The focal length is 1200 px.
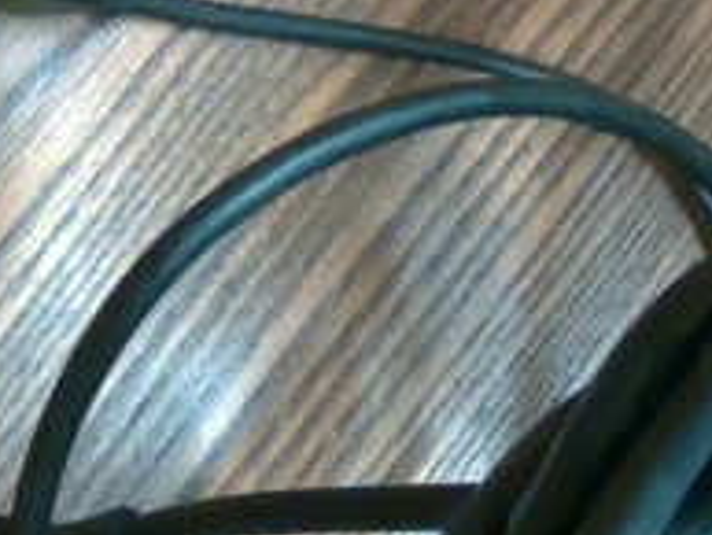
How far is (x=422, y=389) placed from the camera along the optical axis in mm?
170

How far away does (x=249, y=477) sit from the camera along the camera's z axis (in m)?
0.16

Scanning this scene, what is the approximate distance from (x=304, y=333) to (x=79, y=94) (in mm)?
42

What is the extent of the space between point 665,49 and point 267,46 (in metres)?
0.07

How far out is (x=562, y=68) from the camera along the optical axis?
17.5 centimetres

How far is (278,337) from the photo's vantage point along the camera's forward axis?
0.521 ft

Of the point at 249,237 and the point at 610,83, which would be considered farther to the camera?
the point at 610,83

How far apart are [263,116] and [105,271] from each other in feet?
0.09

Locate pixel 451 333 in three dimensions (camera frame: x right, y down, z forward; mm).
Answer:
(14, 10, 171)

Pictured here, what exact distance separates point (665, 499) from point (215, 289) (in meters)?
0.09

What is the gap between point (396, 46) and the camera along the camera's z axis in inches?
6.32

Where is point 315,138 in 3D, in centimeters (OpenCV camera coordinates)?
(-0.5, -1.6, 15.8)

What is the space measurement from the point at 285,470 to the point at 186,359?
0.02m

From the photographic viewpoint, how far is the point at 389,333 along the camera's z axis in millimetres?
166

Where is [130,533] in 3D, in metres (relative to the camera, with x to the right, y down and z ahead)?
(-0.027, 0.033, 0.146)

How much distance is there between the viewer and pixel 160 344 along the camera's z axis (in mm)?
152

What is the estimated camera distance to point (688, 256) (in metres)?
0.19

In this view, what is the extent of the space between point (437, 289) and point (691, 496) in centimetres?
8.4

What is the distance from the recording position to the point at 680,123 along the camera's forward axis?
0.19 metres
